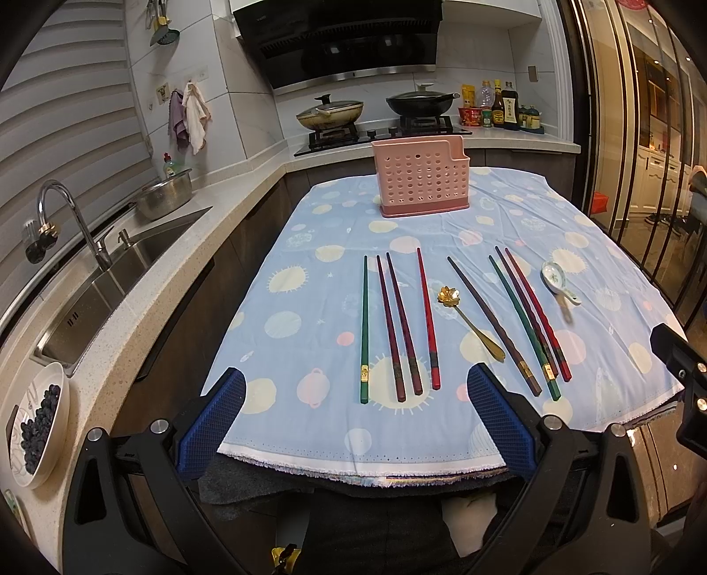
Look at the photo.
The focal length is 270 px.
Could you check which is nearer to the camera, the gold spoon at (470, 321) or the tablecloth at (309, 310)?
[A] the gold spoon
[B] the tablecloth
Answer:
[A] the gold spoon
Is distance camera to the pink holder at (421, 177) smaller than 20 cm?
[A] No
[B] Yes
Answer:
[A] No
Distance from camera: which is greater, the surface at (537, 232) or the ceramic spoon at (557, 280)?
[A] the ceramic spoon at (557, 280)
[B] the surface at (537, 232)
Answer:
[B] the surface at (537, 232)
Estimate the depth separation of the surface at (453, 63) relative to the surface at (381, 310).
[A] 129.9 cm
[B] 74.5 cm
Answer:
[B] 74.5 cm
I'd like to know the distance between the gold spoon at (470, 321) and the pink holder at (421, 177).
[A] 30.4 cm
[B] 15.9 cm
Answer:
[A] 30.4 cm
need distance the surface at (453, 63) to the tablecloth at (309, 310)
[A] 590.7 cm
[B] 307.9 cm
[C] 1133.4 cm
[D] 160.5 cm
Answer:
[D] 160.5 cm
